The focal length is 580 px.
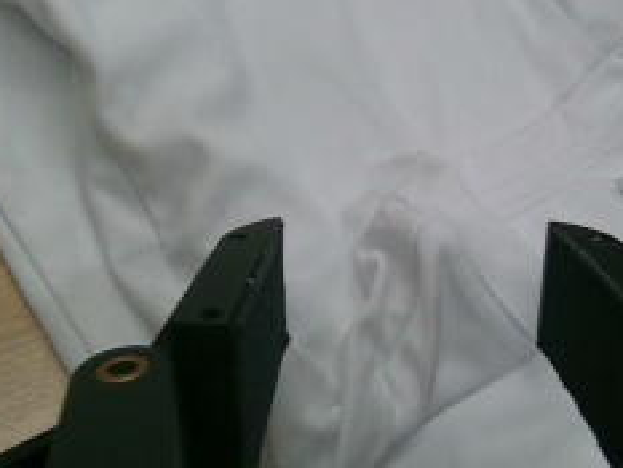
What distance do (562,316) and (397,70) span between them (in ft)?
0.379

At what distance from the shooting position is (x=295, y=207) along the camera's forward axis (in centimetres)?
13.1

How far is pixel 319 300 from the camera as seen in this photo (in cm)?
11.5

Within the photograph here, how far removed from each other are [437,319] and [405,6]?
0.133m

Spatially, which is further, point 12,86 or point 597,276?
point 12,86

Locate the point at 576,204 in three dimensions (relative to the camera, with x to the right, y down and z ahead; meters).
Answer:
(0.081, -0.009, 0.172)

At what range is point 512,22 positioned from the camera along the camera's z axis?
0.216 metres

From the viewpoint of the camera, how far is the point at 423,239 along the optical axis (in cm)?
11.8

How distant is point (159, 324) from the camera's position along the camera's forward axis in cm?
11.7

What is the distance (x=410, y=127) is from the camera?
17.1 cm

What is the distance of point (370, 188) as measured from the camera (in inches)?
5.96

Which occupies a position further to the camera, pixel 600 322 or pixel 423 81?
pixel 423 81

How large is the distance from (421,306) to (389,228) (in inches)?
0.84

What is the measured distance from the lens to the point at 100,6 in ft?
0.465

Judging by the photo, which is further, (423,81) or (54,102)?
(423,81)

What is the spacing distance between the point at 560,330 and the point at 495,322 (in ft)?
0.090

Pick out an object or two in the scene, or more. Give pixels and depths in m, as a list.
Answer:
- T-shirt [405,274]: 0.121 m

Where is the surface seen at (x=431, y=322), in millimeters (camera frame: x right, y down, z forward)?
(24, 17, 113)
